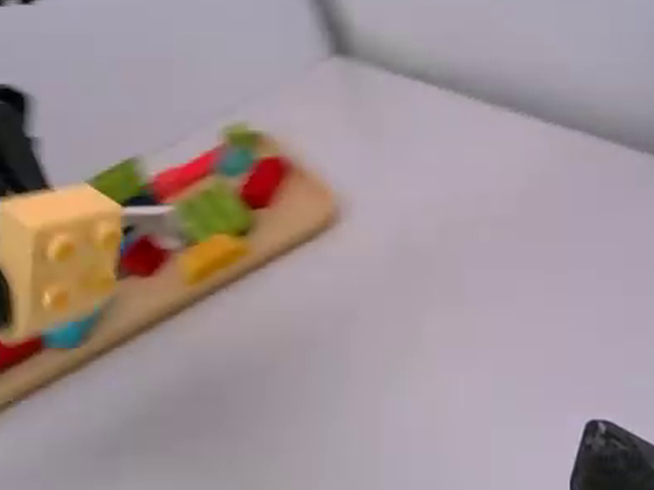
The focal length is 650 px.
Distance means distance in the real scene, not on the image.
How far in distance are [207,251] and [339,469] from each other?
0.837 feet

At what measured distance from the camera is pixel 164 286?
57.2 cm

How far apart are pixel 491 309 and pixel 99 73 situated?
62.1cm

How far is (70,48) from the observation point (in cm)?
79.4

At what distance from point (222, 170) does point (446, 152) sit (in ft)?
0.830

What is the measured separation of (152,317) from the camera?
543 mm

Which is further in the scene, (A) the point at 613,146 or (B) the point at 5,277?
(A) the point at 613,146

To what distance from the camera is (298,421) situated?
40.2 centimetres

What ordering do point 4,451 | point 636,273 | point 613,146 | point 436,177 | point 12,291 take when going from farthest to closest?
point 436,177 → point 613,146 → point 4,451 → point 636,273 → point 12,291

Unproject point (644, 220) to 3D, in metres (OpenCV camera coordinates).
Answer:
(0.203, -0.016, 0.440)

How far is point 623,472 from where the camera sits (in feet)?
0.286

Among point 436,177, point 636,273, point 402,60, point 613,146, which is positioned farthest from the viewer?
point 402,60

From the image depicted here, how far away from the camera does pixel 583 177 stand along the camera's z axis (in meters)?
0.501

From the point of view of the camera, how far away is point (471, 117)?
25.25 inches

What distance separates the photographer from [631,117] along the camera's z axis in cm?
54.9

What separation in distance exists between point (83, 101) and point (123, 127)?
0.206 feet

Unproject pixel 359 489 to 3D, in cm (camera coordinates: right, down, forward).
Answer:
(1.6, 12.9, 34.8)

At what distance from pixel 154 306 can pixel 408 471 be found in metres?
0.287

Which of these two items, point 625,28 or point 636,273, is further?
point 625,28

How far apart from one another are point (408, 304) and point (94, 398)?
25.1cm

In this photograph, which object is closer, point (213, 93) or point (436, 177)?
point (436, 177)

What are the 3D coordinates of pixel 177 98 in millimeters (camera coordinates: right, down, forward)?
(-204, -200, 862)

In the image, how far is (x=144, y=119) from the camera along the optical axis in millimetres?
861
